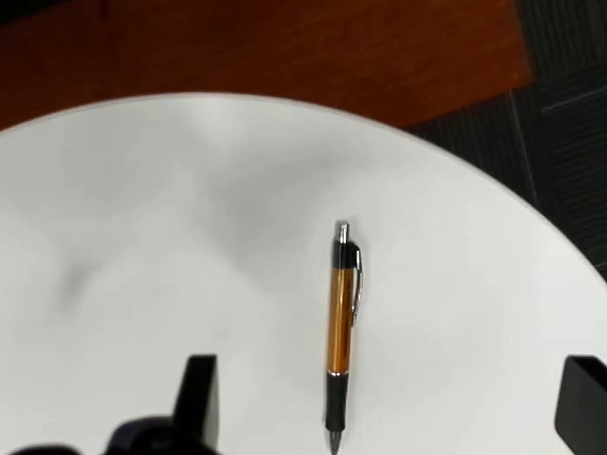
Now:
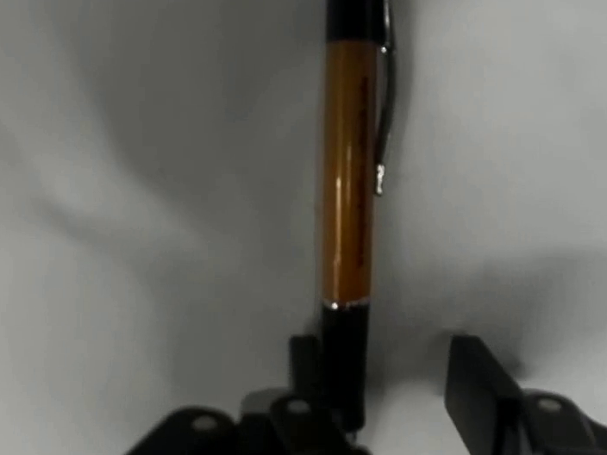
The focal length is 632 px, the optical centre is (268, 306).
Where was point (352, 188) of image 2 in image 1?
[332, 326]
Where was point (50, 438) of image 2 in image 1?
hidden
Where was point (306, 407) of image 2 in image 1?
on the gripper
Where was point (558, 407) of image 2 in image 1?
on the gripper
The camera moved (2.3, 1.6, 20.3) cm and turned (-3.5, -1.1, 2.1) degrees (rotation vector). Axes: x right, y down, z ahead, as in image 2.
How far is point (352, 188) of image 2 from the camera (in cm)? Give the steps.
In image 1: (332, 326)
Lens distortion: small
Corrected for the turn = (332, 326) rotated by (3.5, 1.1, -2.1) degrees = (344, 285)
Parallax in y = 285 - 188 = 97 px
Pixels from centre = 285 - 306 = -21 px
Depth = (focal length * move down - pixels from centre * move ahead) / parallax = (632 * 1.6 - (-21) * 20.3) / 97 = (1011.2 - (-426.3)) / 97 = 1437.5 / 97 = 14.8 cm
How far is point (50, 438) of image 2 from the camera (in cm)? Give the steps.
In image 1: hidden, so can't triangulate
Estimated depth ≈ 18.2 cm
